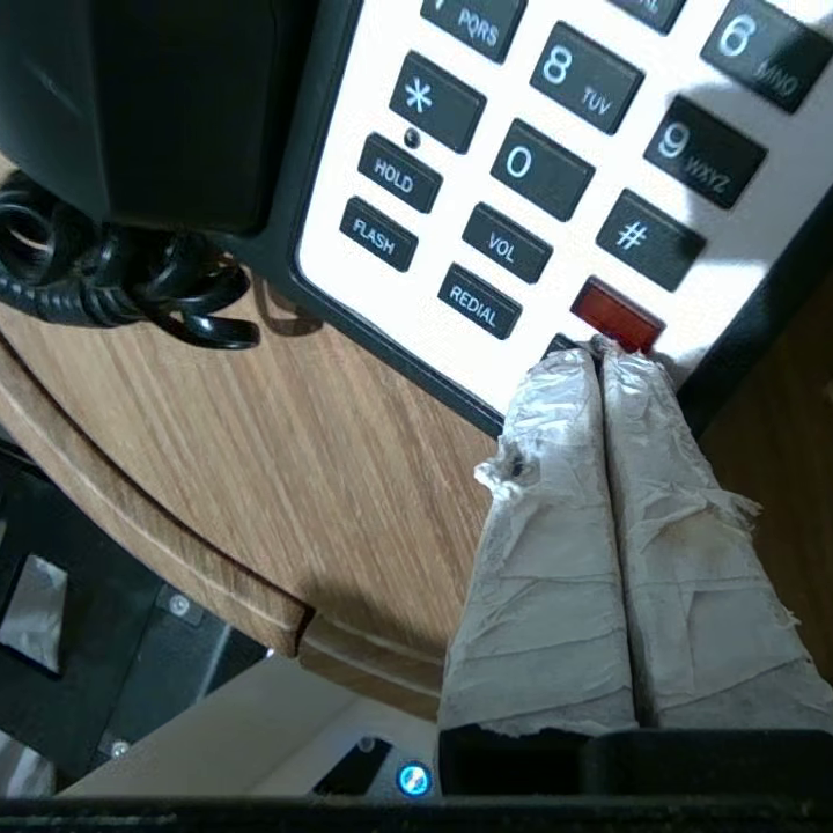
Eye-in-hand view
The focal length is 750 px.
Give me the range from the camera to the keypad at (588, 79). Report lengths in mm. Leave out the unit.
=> 104
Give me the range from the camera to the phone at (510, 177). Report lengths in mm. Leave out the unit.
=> 116
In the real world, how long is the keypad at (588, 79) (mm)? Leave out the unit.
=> 14
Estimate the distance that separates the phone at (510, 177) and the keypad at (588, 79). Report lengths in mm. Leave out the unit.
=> 19
